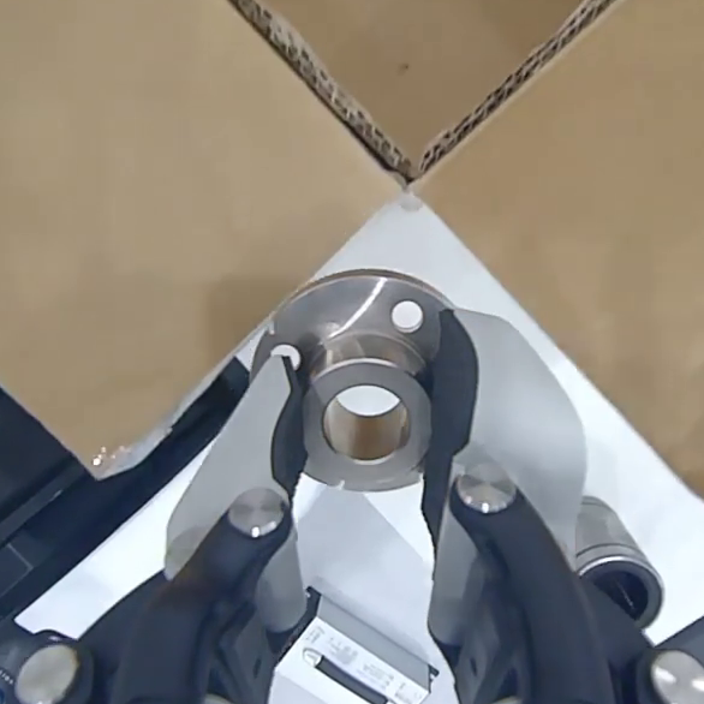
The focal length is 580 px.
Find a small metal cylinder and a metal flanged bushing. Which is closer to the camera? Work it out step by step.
Small metal cylinder: at (609, 558), depth: about 29.0 cm
Metal flanged bushing: at (358, 336), depth: about 13.0 cm
Comparison: 13.0 < 29.0
Closer: metal flanged bushing
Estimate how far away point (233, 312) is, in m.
0.167
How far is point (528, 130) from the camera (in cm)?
16.0
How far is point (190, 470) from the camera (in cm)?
63.1
